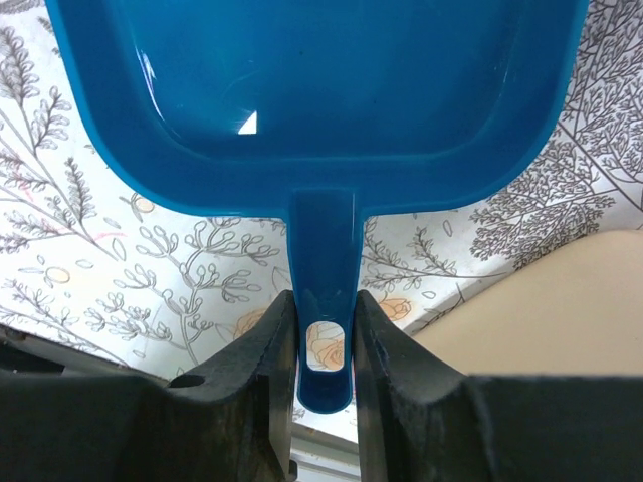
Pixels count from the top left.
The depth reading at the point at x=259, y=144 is 13.1 centimetres.
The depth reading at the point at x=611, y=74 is 13.9 centimetres.
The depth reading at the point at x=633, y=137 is 15.4 centimetres.
